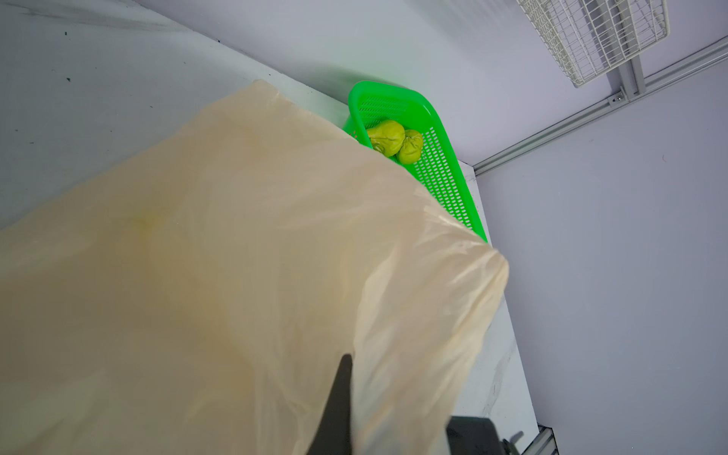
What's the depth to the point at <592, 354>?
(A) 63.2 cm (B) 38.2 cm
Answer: A
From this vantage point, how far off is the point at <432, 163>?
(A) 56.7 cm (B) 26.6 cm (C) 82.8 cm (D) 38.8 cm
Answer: A
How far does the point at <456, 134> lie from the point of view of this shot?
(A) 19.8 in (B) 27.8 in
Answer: B
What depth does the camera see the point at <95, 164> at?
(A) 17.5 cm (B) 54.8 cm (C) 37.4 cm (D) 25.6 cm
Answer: D
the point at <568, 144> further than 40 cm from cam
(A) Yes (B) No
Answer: A
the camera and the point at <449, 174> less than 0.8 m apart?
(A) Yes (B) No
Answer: A
